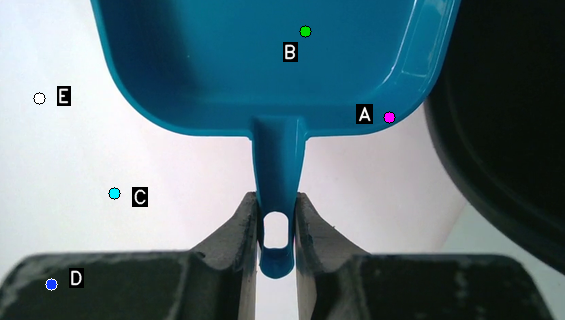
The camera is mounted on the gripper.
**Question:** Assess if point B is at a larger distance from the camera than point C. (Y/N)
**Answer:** N

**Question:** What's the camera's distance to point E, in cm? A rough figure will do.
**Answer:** Seen from the camera, point E lies at a depth of 46 centimetres.

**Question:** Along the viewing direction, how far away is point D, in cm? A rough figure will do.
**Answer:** The camera depth at point D is 3 centimetres.

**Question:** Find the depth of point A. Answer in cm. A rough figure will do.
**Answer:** Seen from the camera, point A lies at a depth of 12 centimetres.

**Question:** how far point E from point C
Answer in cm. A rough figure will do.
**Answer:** The estimated distance from point C to point E is 18 centimetres.

